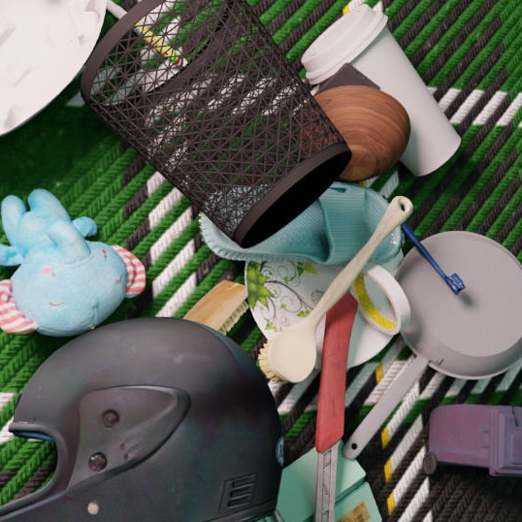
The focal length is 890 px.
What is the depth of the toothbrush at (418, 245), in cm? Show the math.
Edges: (401, 222), (462, 291)
Real span across the line of sight ≈ 11.9 cm
Apparent span = sqrt((462 - 401)^2 + (291 - 222)^2) = 92 px
Distance from the camera = focal length * real span / apparent span = 890 * 11.9 / 92 = 115.1 cm
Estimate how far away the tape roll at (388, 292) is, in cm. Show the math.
Edges: (364, 271), (399, 332)
Real span across the line of sight ≈ 8.7 cm
Apparent span = sqrt((399 - 364)^2 + (332 - 271)^2) = 70 px
Distance from the camera = focal length * real span / apparent span = 890 * 8.7 / 70 = 110.6 cm
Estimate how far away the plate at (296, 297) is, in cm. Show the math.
Edges: (250, 311), (410, 311)
Real span across the line of sight ≈ 20.6 cm
Apparent span = 410 - 250 = 160 px
Distance from the camera = focal length * real span / apparent span = 890 * 20.6 / 160 = 114.6 cm
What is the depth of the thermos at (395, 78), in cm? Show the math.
Edges: (331, 24), (427, 175)
Real span across the line of sight ≈ 23.9 cm
Apparent span = sqrt((427 - 331)^2 + (175 - 24)^2) = 179 px
Distance from the camera = focal length * real span / apparent span = 890 * 23.9 / 179 = 118.8 cm
